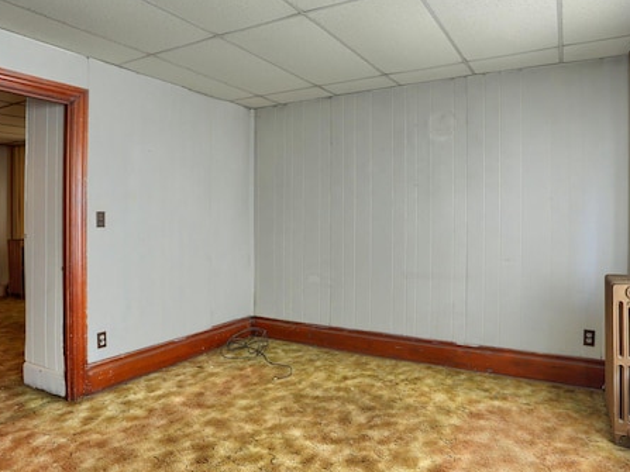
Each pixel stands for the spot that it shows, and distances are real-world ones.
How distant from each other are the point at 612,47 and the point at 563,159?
798 mm

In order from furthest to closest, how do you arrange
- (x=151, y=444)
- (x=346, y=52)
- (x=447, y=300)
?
(x=447, y=300)
(x=346, y=52)
(x=151, y=444)

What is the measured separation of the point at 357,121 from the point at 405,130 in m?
0.47

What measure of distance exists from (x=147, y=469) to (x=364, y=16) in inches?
103

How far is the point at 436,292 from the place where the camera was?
3.84 meters

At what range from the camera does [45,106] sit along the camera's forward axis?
128 inches

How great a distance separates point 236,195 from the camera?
455cm

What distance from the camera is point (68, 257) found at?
313 centimetres

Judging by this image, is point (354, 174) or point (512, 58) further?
point (354, 174)

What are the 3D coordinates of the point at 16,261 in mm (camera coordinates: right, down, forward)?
(-4523, 377, 6955)

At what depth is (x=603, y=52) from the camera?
3056 millimetres

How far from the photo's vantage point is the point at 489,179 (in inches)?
141

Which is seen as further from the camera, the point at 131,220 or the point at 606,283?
the point at 131,220

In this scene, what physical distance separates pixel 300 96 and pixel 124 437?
3.05 meters

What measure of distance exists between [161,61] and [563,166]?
9.95 ft

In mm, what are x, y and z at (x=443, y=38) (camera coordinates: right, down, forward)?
(808, -1243, 2816)

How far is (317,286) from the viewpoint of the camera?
442cm

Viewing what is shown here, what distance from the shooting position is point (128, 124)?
346 cm

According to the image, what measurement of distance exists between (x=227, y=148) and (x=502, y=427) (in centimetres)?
326

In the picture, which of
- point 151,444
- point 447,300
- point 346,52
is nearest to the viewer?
point 151,444

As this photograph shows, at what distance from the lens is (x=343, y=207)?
425cm

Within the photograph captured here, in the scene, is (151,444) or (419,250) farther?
(419,250)

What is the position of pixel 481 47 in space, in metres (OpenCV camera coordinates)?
(1.10, -1.25, 2.95)
